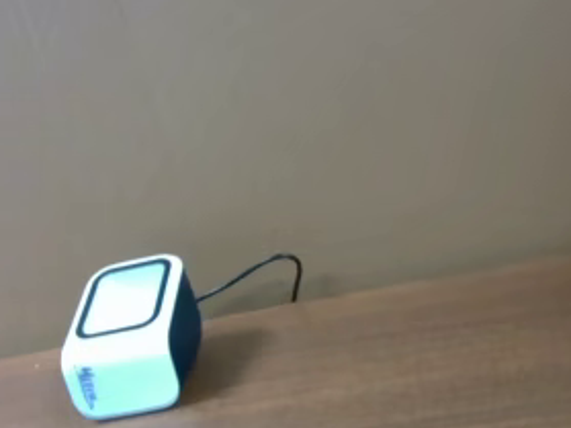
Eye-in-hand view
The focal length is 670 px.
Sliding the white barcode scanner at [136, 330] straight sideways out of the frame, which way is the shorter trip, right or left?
left
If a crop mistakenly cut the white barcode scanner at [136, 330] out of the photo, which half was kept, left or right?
right
